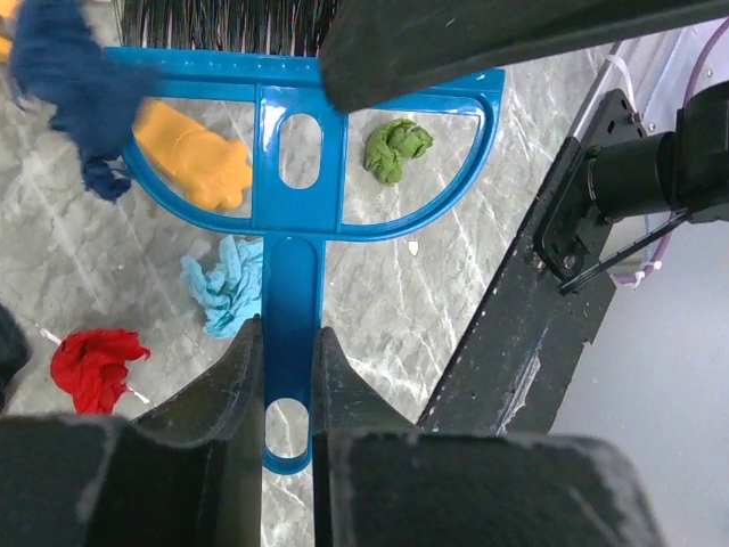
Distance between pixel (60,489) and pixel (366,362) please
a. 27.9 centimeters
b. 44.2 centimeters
a. 27.9 centimeters
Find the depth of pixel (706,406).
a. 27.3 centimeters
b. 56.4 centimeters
b. 56.4 centimeters
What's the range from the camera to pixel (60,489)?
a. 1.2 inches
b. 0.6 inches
a. 1.2 inches
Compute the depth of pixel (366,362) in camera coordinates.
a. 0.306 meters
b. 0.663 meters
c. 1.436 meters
a. 0.306 meters
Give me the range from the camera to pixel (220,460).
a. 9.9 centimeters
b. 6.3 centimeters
b. 6.3 centimeters
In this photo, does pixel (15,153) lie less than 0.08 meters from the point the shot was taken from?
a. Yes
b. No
b. No
